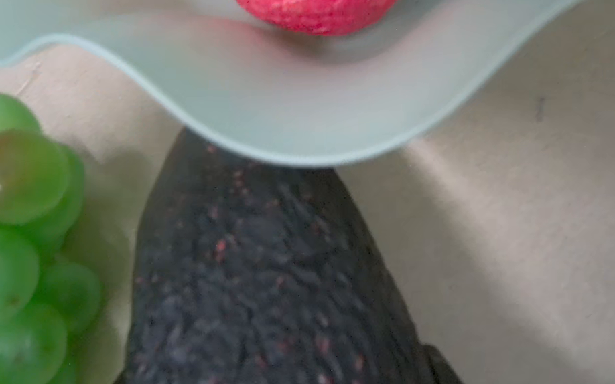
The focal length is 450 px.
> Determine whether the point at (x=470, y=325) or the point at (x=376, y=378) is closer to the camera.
The point at (x=376, y=378) is nearer the lens.
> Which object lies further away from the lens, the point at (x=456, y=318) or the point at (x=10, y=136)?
The point at (x=456, y=318), I'd say.
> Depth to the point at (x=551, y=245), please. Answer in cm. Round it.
About 11 cm from the camera.
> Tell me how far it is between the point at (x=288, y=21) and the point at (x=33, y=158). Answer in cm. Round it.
Just about 6 cm.
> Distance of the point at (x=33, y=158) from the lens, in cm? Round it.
Approximately 9 cm.
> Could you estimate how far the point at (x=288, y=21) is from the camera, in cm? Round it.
Close to 11 cm.
